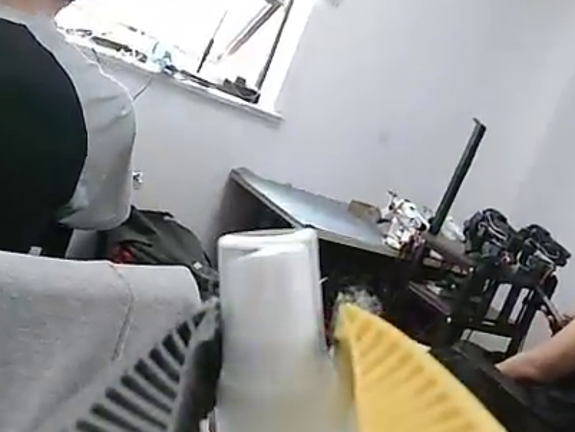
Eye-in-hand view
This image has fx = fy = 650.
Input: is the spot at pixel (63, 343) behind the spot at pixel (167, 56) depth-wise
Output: no
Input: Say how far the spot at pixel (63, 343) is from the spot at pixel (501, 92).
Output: Roughly 2.70 m in a straight line.
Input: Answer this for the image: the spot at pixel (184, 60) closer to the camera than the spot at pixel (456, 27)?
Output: yes
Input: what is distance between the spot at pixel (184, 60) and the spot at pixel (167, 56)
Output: That's roughly 0.06 m.
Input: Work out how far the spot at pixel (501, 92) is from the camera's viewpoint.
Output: It's 2.86 m away.
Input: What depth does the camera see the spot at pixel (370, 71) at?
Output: I'd estimate 2.57 m.
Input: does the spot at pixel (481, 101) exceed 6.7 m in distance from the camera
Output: no
